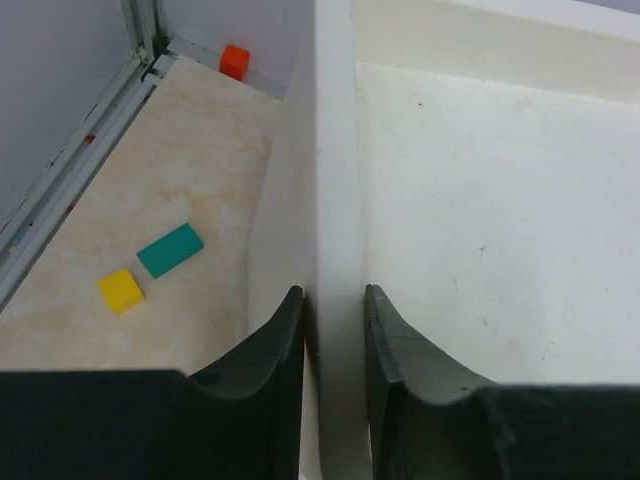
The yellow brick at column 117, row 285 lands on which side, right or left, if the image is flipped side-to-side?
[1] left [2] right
2
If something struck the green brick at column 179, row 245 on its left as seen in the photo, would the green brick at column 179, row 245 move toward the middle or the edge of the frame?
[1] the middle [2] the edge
1
